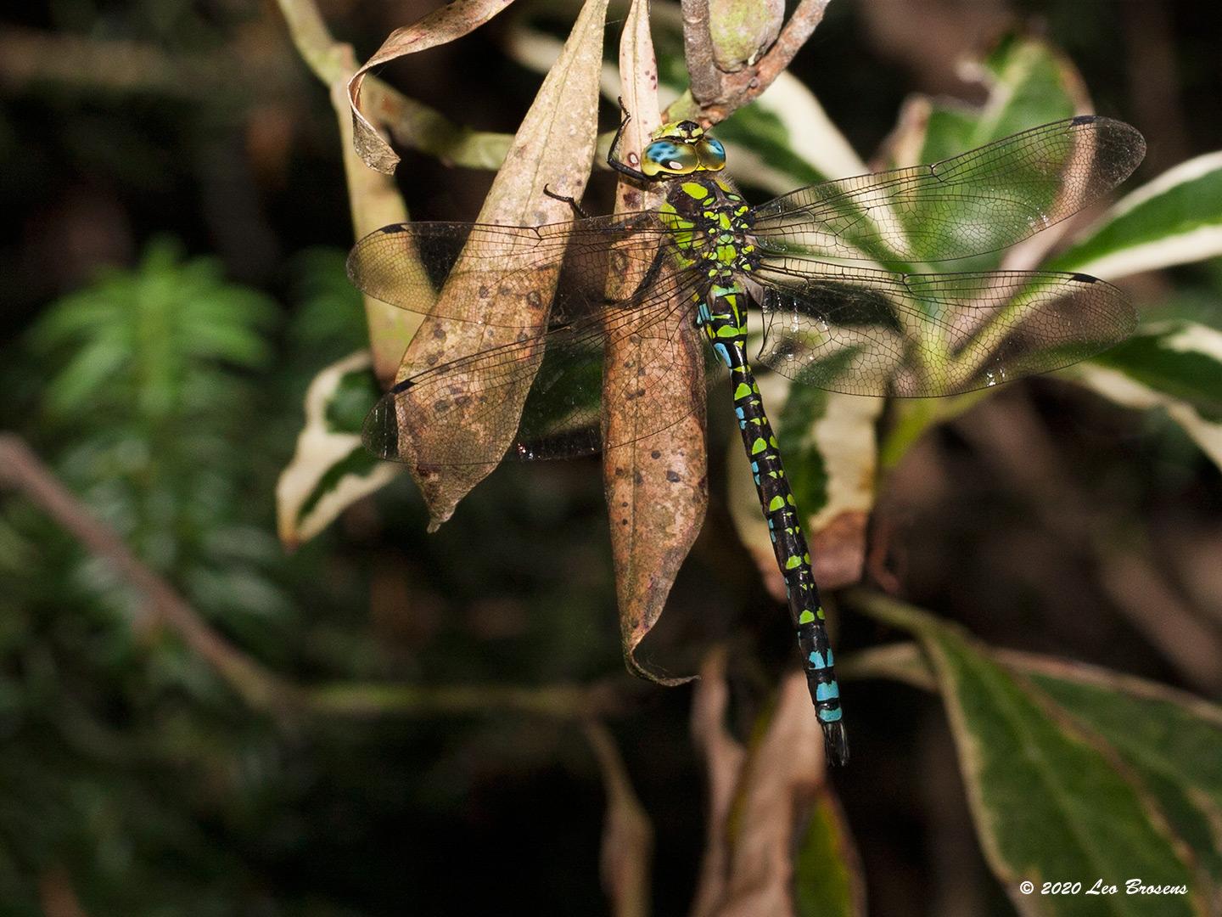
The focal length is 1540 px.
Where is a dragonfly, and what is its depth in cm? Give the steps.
Position in the image: (739, 274)
Endpoints: (372, 408), (1112, 286)
Apparent size = sqrt((1112 - 372)**2 + (408 - 286)**2) = 750 px
Physical size ~ 8.3 cm
Distance = focal length * physical size / apparent size = 1540 * 8.3 / 750 = 17.0 cm
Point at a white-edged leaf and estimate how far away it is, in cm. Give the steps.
Position in the image: (330, 452)
Endpoints: (299, 544), (361, 351)
Apparent size = sqrt((361 - 299)**2 + (544 - 351)**2) = 203 px
Physical size ~ 2.2 cm
Distance = focal length * physical size / apparent size = 1540 * 2.2 / 203 = 16.7 cm
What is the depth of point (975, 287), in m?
0.18
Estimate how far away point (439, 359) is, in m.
0.14
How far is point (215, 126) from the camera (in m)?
0.25
